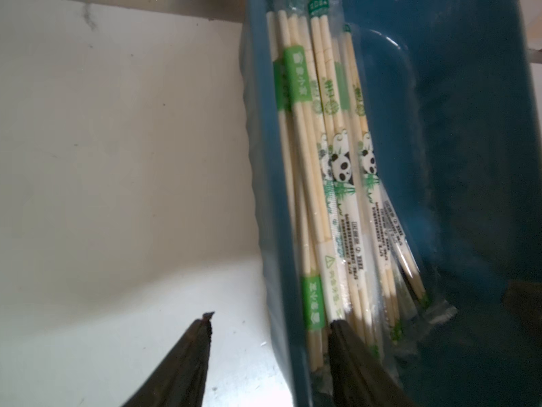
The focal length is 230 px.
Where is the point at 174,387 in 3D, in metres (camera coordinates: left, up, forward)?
(0.027, -0.048, 0.064)

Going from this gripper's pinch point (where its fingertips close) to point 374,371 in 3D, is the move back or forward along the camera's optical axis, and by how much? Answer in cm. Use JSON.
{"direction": "back", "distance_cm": 2.9}

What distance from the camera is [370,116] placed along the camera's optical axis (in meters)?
0.168

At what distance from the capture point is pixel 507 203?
14.0 centimetres

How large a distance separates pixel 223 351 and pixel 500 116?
0.693 ft

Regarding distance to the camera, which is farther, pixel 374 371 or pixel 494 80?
pixel 494 80

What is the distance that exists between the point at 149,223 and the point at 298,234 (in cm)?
8.1

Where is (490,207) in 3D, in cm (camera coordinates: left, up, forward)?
(-14.3, -0.3, 14.8)

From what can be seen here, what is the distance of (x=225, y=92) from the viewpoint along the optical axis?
0.454 ft

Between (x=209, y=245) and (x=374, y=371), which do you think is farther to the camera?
(x=209, y=245)

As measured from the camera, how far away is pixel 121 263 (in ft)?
0.378

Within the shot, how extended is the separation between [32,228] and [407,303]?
21.8 cm

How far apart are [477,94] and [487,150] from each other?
35 mm

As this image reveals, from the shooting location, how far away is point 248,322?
0.446 feet

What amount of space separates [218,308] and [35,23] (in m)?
0.161

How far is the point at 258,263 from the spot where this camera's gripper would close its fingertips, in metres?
0.048

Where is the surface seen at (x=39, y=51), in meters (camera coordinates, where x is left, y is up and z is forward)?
(0.110, 0.068, 0.108)

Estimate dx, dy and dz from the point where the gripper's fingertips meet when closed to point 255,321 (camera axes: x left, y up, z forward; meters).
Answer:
(0.010, -0.017, 0.042)

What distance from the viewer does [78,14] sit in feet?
0.375

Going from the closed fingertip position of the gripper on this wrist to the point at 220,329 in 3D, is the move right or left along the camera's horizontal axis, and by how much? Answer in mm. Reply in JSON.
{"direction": "left", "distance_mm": 29}

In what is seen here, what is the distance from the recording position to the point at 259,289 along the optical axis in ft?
0.458

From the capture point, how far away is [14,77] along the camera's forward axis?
104 millimetres

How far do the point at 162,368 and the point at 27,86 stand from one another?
0.433 ft

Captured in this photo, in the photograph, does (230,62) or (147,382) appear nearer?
(147,382)

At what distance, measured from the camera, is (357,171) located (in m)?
0.141
